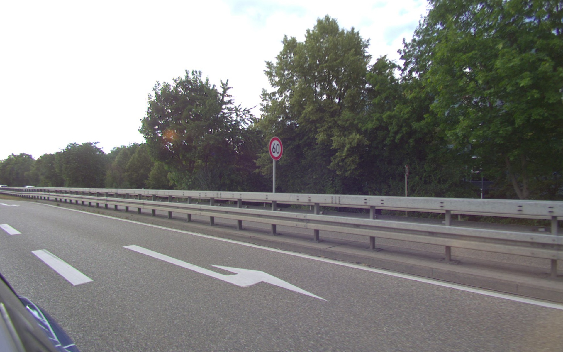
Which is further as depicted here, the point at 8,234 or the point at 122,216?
the point at 122,216

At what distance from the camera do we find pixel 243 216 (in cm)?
777

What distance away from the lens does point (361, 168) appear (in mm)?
19396

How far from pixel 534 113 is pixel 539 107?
0.34m

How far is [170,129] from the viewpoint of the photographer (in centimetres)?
2693

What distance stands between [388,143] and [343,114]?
333cm

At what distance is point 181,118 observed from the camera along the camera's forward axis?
1164 inches

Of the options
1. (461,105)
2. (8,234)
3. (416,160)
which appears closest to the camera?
(8,234)

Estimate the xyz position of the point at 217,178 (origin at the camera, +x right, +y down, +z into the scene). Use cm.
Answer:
(-566, 32, 2770)

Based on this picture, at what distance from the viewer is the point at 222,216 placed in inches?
323

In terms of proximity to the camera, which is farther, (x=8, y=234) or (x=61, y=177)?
(x=61, y=177)

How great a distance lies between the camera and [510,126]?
1183 cm

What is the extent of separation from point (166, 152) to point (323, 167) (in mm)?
16776

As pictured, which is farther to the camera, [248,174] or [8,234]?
[248,174]

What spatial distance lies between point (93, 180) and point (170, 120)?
39.7 meters

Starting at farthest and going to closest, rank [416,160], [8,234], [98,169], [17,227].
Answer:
1. [98,169]
2. [416,160]
3. [17,227]
4. [8,234]

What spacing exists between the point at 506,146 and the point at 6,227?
21.0 m

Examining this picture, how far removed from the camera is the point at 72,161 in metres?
54.2

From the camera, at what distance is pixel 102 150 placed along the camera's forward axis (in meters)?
63.8

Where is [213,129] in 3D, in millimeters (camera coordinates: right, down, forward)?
(-5724, -3978, 26081)

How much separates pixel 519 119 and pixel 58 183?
81159mm

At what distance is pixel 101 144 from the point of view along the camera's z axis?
2511 inches

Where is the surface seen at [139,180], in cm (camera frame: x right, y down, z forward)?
(-2959, 112, 6281)
